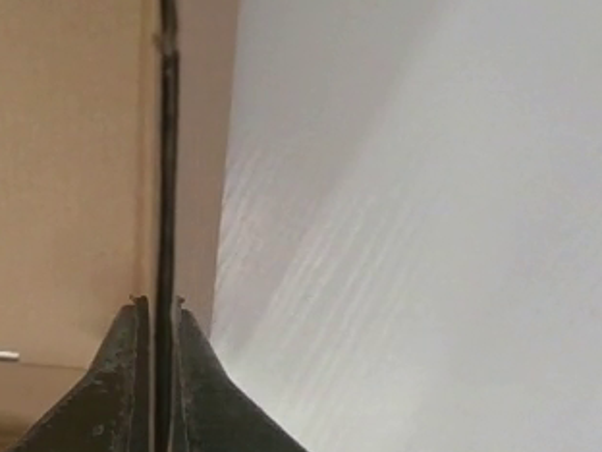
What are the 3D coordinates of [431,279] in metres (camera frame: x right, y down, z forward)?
(0.040, 0.017, 0.273)

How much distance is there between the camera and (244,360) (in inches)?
11.18

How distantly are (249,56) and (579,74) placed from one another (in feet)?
0.296

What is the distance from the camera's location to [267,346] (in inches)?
11.11

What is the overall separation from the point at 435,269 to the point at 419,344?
0.097ft

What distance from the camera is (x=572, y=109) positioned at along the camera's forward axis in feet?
0.811

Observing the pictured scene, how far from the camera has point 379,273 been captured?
0.270m

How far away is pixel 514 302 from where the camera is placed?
0.279 m

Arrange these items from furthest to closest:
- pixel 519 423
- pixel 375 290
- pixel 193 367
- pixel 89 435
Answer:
pixel 519 423, pixel 375 290, pixel 193 367, pixel 89 435

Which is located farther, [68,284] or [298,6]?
[68,284]

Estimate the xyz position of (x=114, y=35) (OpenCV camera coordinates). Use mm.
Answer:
(-51, -52, 221)

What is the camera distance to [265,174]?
25.0cm

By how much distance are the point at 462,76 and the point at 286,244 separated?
71mm

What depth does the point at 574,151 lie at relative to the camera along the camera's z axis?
9.98 inches

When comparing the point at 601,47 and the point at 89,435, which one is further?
the point at 601,47

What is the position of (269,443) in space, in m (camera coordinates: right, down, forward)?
(-0.004, 0.022, 0.086)

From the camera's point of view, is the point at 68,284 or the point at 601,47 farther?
the point at 68,284

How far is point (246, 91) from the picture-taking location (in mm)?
236

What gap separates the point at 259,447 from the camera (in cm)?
8.5

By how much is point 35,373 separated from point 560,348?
17.6 cm

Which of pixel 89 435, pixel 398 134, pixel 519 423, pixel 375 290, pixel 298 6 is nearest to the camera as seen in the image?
pixel 89 435

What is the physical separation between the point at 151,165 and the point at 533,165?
0.111 m

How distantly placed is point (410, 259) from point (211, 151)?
72mm
